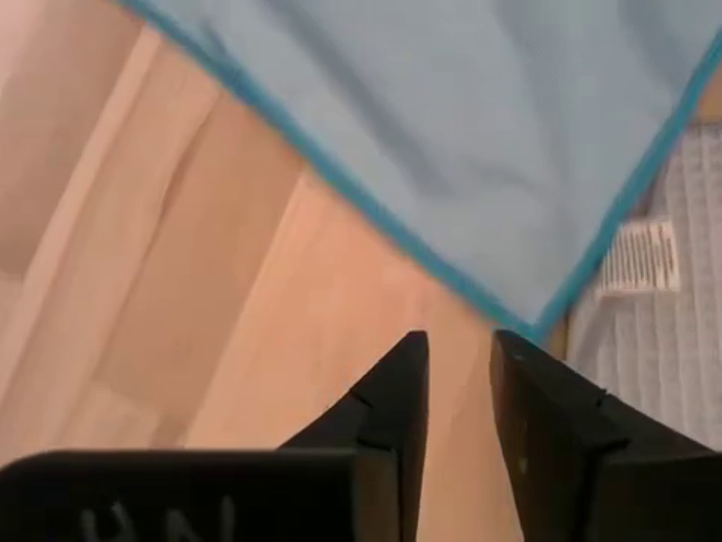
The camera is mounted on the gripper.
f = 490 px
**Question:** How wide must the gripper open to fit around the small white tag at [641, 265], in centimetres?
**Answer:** 2.7cm

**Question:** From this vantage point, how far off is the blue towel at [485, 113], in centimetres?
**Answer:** 19.5cm

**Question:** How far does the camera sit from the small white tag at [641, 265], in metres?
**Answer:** 0.180m

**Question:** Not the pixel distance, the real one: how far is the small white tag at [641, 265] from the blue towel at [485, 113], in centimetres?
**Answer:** 8.4cm

